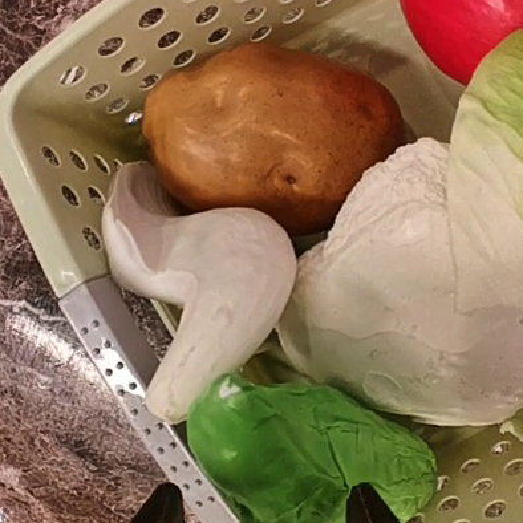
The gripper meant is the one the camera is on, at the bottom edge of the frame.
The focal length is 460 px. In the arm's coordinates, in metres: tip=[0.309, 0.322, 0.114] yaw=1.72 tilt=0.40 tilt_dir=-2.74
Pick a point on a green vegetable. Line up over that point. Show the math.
Green vegetable: at (286, 449)
Where the gripper would land: (265, 505)
Gap right in the picture ≈ 0.005 m
Gap up in the picture ≈ 0.016 m
Picture right, in the arm's axes = (cos(yaw), sin(yaw)) = (cos(1.72), sin(1.72)) = (-0.149, 0.989)
Picture up, in the arm's axes = (-sin(yaw), cos(yaw)) = (-0.989, -0.149)
Move = gap right · picture right + gap up · picture up = 0.005 · (-0.149, 0.989) + 0.016 · (-0.989, -0.149) = (-0.017, 0.003) m
New position = tip + move = (0.309, 0.322) + (-0.017, 0.003) = (0.292, 0.325) m
Distance to move = √((-0.017)² + 0.003²) = 0.017 m
Lined up already (within 0.02 m)? 0.017 < 0.02, so yes
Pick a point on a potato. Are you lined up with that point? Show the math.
Potato: at (266, 128)
Where the gripper would land: (265, 505)
Gap right in the picture ≈ -0.003 m
Gap up in the picture ≈ 0.093 m
Picture right, in the arm's axes = (cos(yaw), sin(yaw)) = (cos(1.72), sin(1.72)) = (-0.149, 0.989)
Picture up, in the arm's axes = (-sin(yaw), cos(yaw)) = (-0.989, -0.149)
Move = gap right · picture right + gap up · picture up = -0.003 · (-0.149, 0.989) + 0.093 · (-0.989, -0.149) = (-0.092, -0.017) m
New position = tip + move = (0.309, 0.322) + (-0.092, -0.017) = (0.217, 0.305) m
Distance to move = √((-0.092)² + (-0.017)²) = 0.094 m
Lined up (within 0.02 m)? 0.094 ≥ 0.02, so no
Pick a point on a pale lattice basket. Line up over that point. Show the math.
Pale lattice basket: at (513, 505)
Where the gripper would land: (265, 505)
Gap right in the picture ≈ 0.082 m
Gap up in the picture ≈ -0.032 m
Picture right, in the arm's axes = (cos(yaw), sin(yaw)) = (cos(1.72), sin(1.72)) = (-0.149, 0.989)
Picture up, in the arm's axes = (-sin(yaw), cos(yaw)) = (-0.989, -0.149)
Move = gap right · picture right + gap up · picture up = 0.082 · (-0.149, 0.989) + (-0.032) · (-0.989, -0.149) = (0.019, 0.086) m
New position = tip + move = (0.309, 0.322) + (0.019, 0.086) = (0.328, 0.408) m
Distance to move = √(0.019² + 0.086²) = 0.088 m
Lined up already (within 0.02 m)? 0.088 ≥ 0.02, so no
